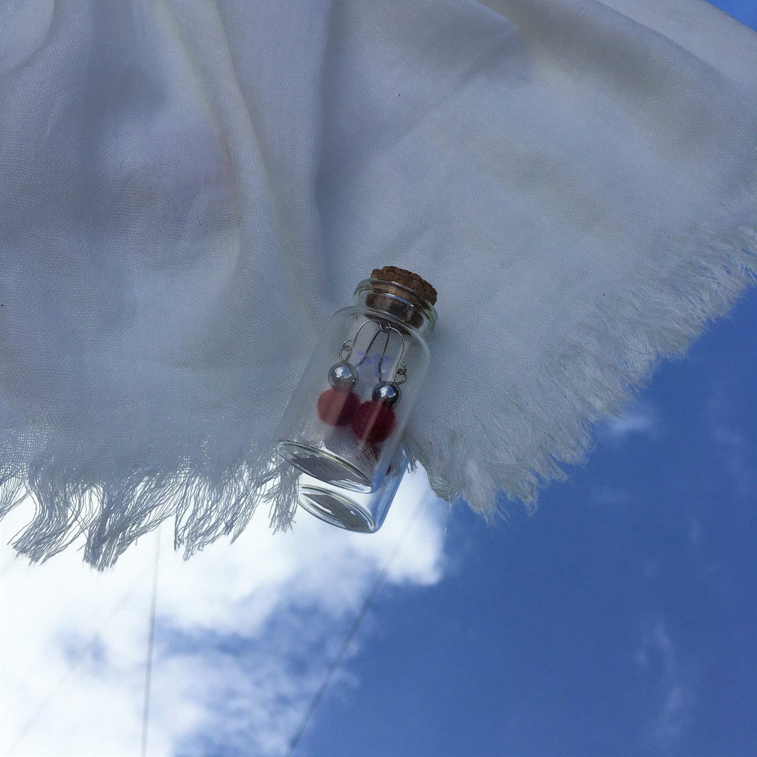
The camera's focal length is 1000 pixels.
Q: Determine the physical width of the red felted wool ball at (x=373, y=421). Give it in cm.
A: 1.2cm
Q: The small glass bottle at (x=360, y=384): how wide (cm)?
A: 3.1cm
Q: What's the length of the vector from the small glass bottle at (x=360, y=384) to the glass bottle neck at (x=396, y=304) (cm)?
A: 2.4cm
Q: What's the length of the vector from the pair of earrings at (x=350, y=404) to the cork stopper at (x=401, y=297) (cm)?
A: 3.2cm
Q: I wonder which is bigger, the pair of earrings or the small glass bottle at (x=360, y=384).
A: The small glass bottle
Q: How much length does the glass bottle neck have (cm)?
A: 2.4cm
